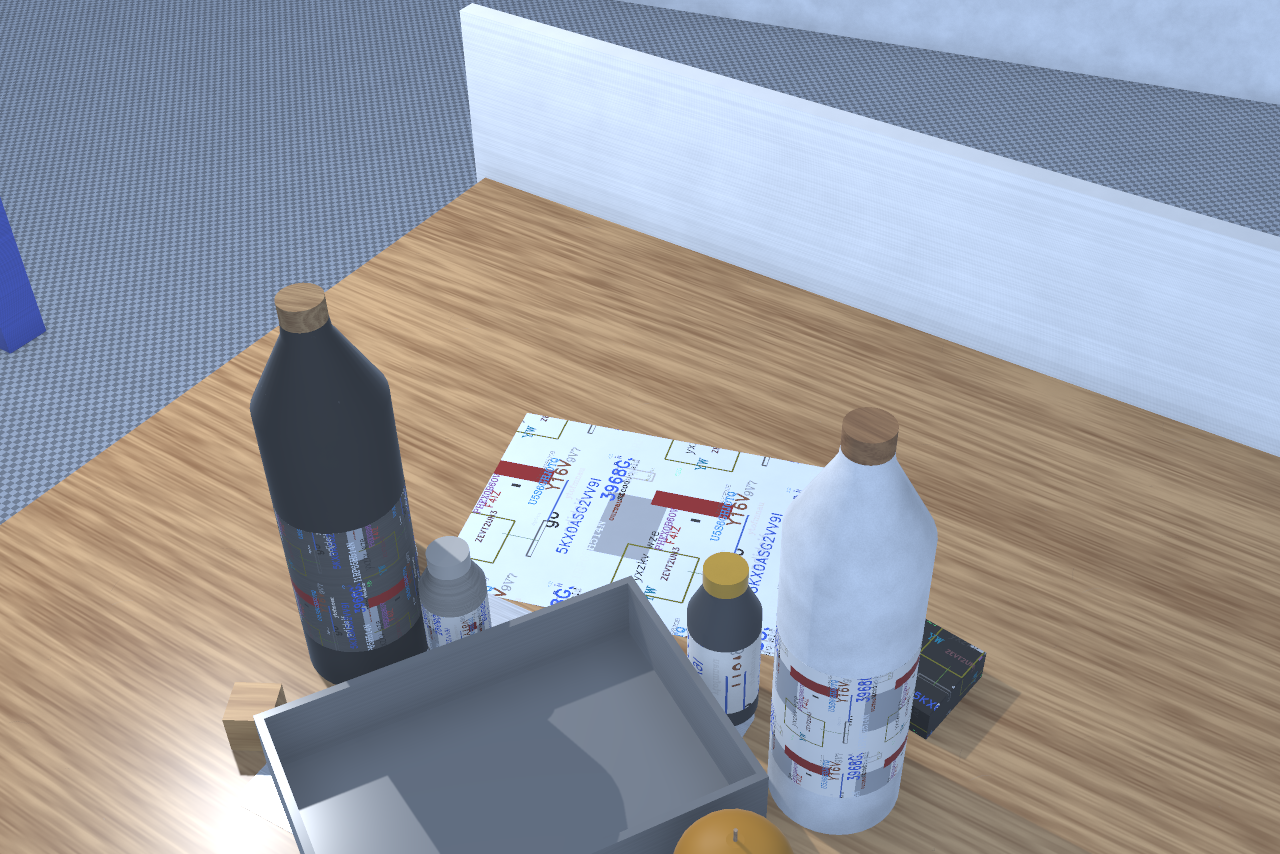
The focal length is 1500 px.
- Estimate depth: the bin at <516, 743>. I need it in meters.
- Somewhere near 1.03 m.
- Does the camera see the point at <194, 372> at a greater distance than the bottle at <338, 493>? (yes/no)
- yes
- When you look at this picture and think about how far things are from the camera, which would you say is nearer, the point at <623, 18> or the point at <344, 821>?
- It looks like the point at <344, 821> is nearer.
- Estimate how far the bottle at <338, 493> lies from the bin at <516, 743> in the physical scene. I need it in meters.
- I get 0.22 m.
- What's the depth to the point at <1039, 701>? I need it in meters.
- Estimated at 1.05 m.
